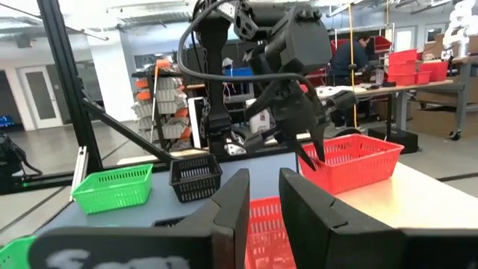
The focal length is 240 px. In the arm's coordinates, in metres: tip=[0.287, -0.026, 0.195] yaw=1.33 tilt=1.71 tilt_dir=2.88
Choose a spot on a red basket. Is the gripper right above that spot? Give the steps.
Red basket: pixel (351, 168)
Going straight down, the gripper lands: below the image
Error right in the image ≈ 0.153 m
Error up in the image ≈ 0.258 m
Image right, in the arm's axes = (cos(yaw), sin(yaw)) = (cos(1.33), sin(1.33)) = (0.238, 0.971)
Image up, in the arm's axes = (-sin(yaw), cos(yaw)) = (-0.971, 0.238)
Move = error right · image right + error up · image up = 0.153 · (0.238, 0.971) + 0.258 · (-0.971, 0.238) = (-0.214, 0.210) m
Target = tip + move = (0.287, -0.026) + (-0.214, 0.210) = (0.073, 0.184) m
Distance to move = √((-0.214)² + 0.210²) = 0.300 m
Lined up (within 0.02 m)? 0.300 ≥ 0.02, so no
